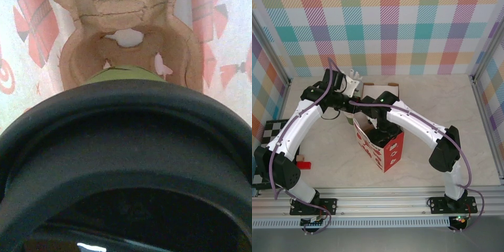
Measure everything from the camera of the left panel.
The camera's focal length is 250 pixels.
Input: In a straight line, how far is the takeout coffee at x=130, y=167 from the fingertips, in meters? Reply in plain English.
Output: The gap between the jaw tips and the takeout coffee at x=130, y=167 is about 0.051 meters.
